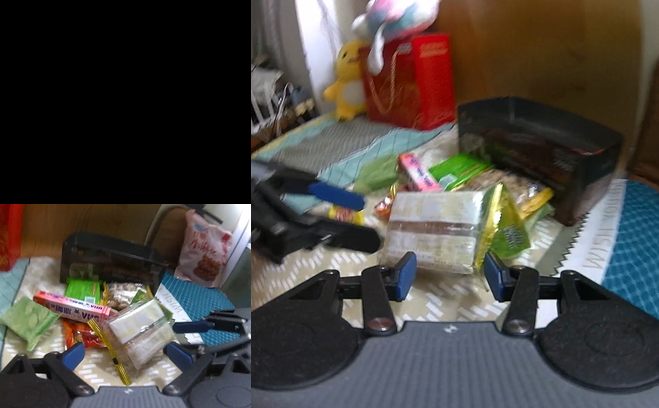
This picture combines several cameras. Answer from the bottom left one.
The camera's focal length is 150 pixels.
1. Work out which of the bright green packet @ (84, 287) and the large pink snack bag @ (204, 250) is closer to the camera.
The bright green packet is the nearer one.
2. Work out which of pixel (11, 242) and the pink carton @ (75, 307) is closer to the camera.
The pink carton @ (75, 307) is the nearer one.
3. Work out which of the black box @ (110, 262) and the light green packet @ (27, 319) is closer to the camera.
The light green packet is the nearer one.
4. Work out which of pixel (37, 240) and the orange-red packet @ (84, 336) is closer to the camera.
The orange-red packet @ (84, 336) is the nearer one.
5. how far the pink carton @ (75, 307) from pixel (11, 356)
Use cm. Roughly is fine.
I'd say 11 centimetres.
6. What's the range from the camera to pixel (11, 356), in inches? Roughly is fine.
Depth: 5 inches.
